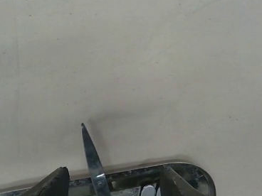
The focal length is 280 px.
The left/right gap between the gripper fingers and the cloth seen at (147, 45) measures 0.021 m to the right.
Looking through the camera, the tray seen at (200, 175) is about 0.221 m away.
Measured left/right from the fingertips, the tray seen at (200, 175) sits 0.064 m to the right.
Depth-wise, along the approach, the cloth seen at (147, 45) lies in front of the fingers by 0.089 m.
